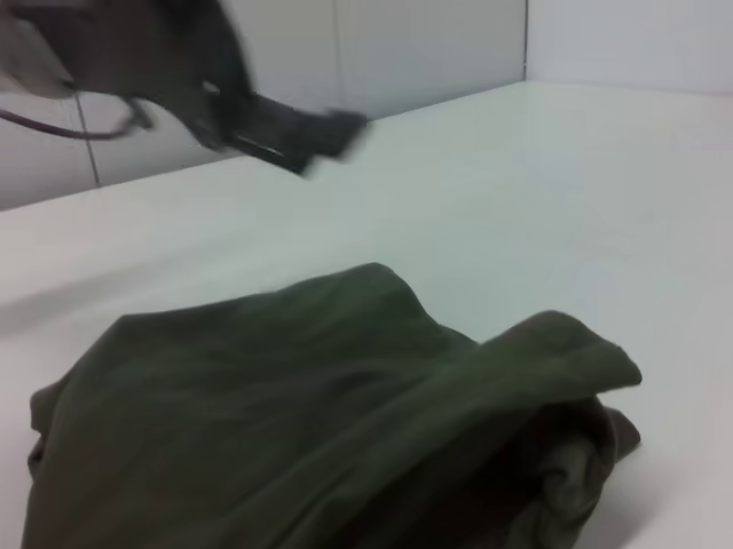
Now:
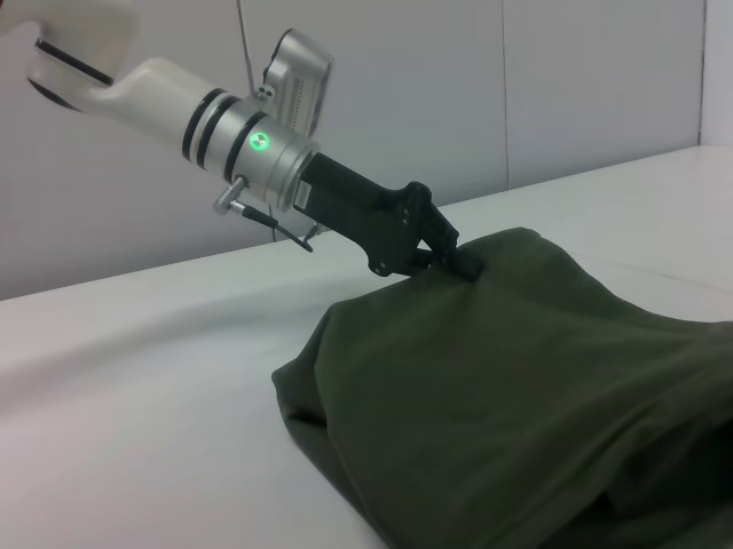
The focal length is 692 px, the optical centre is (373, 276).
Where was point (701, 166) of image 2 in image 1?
[522, 103]
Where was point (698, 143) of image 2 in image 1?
[523, 78]
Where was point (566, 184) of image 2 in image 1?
[399, 122]
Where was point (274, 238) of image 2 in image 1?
[98, 184]
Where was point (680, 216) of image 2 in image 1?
[495, 155]
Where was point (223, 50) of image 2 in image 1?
out of view
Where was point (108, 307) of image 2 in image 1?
out of view
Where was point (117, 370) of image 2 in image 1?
out of view
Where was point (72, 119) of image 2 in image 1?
out of view
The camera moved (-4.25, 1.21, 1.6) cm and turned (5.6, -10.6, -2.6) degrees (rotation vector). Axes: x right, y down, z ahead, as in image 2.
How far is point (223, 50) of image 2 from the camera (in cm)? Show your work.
In image 1: out of view, so can't triangulate
Estimated depth ≈ 84.6 cm
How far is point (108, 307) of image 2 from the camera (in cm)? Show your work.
In image 1: out of view, so can't triangulate
Estimated depth ≈ 69.6 cm
